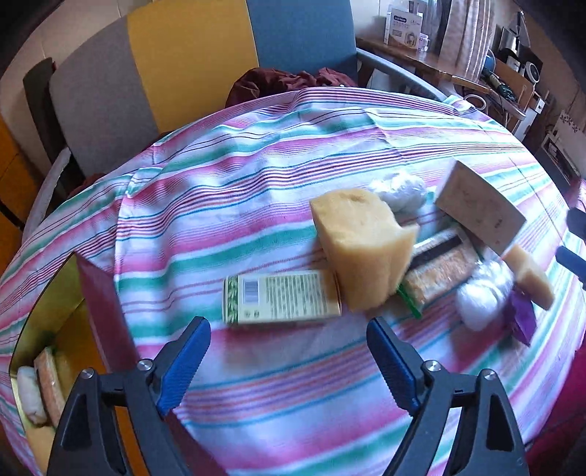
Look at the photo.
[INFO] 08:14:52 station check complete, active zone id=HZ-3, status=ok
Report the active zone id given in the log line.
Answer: HZ-3
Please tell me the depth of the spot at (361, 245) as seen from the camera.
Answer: 119 mm
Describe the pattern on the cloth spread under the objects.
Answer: multicoloured wavy stripes
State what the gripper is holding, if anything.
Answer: The gripper is not holding anything.
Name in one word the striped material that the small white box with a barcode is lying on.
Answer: cloth
